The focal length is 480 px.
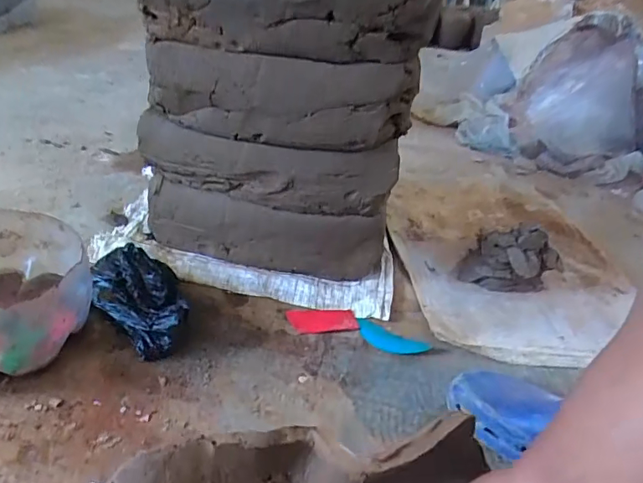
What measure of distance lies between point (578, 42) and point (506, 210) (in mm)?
733

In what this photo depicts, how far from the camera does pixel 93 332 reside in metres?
0.666

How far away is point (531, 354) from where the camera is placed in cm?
77.8

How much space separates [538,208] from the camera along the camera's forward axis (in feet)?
3.804

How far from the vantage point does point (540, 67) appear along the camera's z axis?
5.268 feet

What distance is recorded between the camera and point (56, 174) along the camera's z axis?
1.024 m

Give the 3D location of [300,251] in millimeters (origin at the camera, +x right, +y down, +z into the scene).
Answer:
(-38, 18, 812)

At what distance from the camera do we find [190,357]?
2.137ft

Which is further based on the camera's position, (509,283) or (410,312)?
(509,283)

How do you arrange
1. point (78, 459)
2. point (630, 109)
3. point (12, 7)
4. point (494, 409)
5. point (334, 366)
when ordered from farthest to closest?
point (12, 7)
point (630, 109)
point (334, 366)
point (494, 409)
point (78, 459)

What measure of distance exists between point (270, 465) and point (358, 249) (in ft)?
1.632

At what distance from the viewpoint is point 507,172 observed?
1388mm

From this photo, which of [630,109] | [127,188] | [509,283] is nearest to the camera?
[509,283]

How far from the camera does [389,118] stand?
0.688 metres

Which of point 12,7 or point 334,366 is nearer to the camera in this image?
point 334,366

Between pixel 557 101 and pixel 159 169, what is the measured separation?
1.248m

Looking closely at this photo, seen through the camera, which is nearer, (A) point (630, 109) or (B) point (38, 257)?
(B) point (38, 257)

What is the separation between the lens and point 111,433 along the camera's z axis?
0.533 m

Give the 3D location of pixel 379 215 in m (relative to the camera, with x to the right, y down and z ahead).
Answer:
(0.089, -0.042, 0.774)

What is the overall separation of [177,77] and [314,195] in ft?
0.889

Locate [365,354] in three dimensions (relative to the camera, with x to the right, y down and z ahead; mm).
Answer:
(62, 165, 720)

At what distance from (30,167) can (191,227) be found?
1.702ft

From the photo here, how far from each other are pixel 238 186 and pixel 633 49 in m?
1.341
